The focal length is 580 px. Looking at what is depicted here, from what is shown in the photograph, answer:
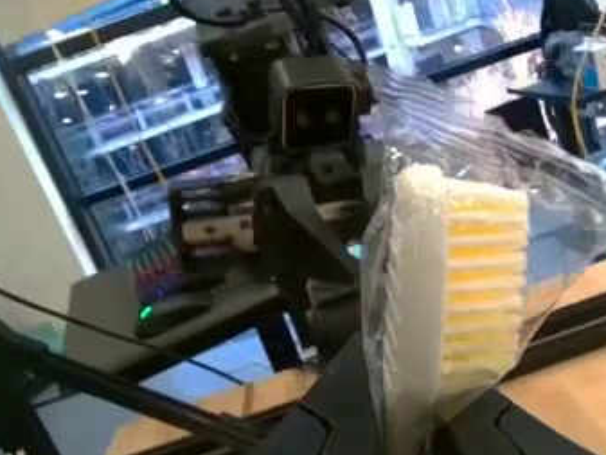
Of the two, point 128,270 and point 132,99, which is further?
point 132,99

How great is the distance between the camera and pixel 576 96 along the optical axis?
7.120 ft

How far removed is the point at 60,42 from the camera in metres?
3.426

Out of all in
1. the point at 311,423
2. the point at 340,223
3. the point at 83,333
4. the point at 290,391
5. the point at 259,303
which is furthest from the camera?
the point at 83,333

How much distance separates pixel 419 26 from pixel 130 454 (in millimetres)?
3290

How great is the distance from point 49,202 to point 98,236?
370 millimetres

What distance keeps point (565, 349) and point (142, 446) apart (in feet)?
1.694

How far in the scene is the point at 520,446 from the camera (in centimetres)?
6.0

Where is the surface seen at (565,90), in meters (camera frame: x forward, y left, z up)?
(2.272, -1.050, 0.544)

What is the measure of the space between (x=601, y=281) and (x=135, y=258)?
980 millimetres

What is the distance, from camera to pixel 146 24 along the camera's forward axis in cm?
340.9

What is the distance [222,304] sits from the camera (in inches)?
36.92

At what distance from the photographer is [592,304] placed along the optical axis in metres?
0.654

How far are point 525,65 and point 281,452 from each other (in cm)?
384.4

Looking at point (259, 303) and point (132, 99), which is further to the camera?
point (132, 99)

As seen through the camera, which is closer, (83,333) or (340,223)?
(340,223)

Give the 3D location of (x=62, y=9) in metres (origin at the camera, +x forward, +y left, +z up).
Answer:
(3.305, 1.318, 1.193)

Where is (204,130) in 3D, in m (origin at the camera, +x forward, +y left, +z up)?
(3.564, 0.587, 0.581)

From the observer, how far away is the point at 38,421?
2.013ft

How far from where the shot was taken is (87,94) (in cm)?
352.0

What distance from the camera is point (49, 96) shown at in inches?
138.60

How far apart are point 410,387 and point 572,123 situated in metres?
2.536

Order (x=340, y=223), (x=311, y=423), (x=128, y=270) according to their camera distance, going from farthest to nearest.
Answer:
(x=128, y=270)
(x=340, y=223)
(x=311, y=423)
